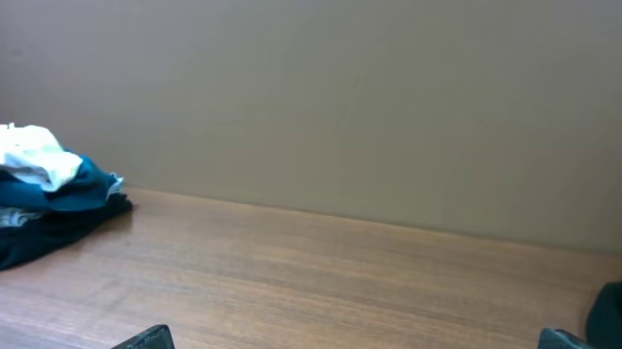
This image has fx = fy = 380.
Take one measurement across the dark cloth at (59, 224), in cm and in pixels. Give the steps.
True size: about 5.0 cm
Opposite edges: (56, 212), (66, 244)
Size in the image = sqrt((66 - 56)^2 + (244 - 212)^2) = 34 px
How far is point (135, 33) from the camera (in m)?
0.641
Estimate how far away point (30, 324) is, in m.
0.387
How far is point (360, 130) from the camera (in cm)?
60.9
